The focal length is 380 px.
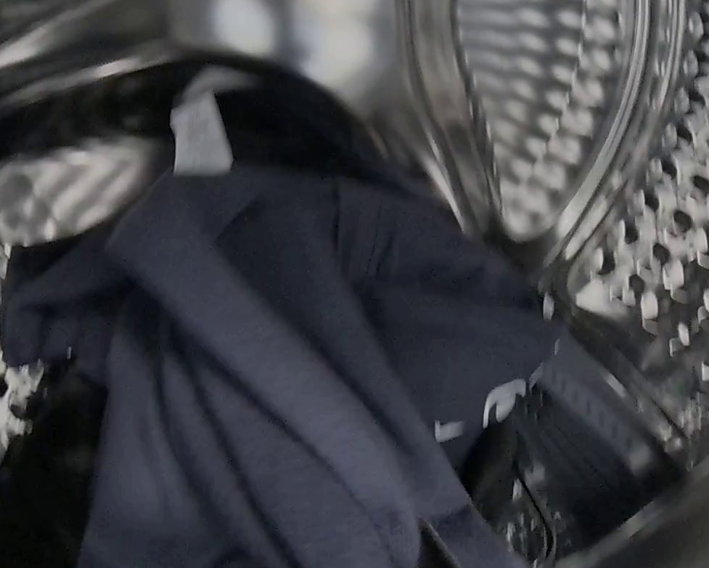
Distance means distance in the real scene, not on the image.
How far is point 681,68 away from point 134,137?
34.7 centimetres

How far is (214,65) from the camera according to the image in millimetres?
161

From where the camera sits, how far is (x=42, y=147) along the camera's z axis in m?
0.163

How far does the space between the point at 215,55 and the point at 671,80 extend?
0.290 metres

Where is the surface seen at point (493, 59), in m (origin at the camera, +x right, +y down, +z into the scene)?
(0.077, -0.128, 0.189)

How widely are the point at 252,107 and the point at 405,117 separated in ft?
0.306

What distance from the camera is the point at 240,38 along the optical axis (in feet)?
0.508

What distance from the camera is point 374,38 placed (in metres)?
0.163

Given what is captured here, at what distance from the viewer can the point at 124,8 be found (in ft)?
0.432

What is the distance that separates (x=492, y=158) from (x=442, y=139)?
0.043 meters

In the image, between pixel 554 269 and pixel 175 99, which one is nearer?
pixel 175 99

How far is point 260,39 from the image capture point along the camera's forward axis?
0.157 meters

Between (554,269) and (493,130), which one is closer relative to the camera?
(493,130)

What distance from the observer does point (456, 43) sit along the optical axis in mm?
173

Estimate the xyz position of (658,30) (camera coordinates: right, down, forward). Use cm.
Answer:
(20.5, -18.1, 18.6)

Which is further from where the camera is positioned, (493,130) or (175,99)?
(493,130)

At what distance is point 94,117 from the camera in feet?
0.534
